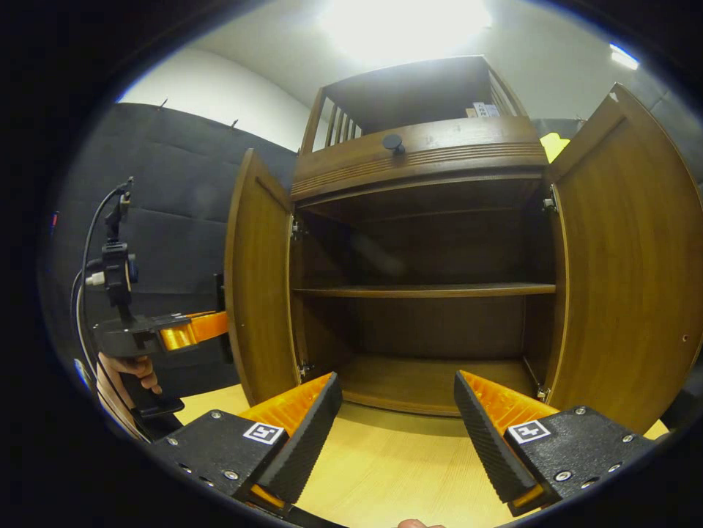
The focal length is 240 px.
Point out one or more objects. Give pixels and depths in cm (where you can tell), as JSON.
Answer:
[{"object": "shoe cabinet", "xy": [426, 293], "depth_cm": 39.1}, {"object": "light wooden desk", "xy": [382, 469]}]

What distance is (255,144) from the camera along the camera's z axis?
4.455 ft

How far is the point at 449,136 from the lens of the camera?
37.0 cm

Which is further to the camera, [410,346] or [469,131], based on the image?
[410,346]

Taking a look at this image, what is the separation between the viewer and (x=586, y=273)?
18.1cm

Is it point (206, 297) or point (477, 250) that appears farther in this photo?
point (206, 297)

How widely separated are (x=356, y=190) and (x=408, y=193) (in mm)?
107

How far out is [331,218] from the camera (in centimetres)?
68.4

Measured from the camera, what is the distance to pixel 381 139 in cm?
44.6

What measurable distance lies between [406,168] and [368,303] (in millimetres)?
555

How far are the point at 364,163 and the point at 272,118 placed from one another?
175.7 cm

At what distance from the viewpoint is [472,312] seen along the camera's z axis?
637 mm

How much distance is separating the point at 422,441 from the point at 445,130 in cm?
73.1

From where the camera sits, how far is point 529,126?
28.6 centimetres

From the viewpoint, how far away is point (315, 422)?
0.093 metres

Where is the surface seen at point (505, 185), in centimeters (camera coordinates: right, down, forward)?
(28.9, -17.7, 35.9)

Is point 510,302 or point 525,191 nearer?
point 525,191

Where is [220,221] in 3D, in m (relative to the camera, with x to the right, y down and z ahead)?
(-0.776, -0.277, 1.195)
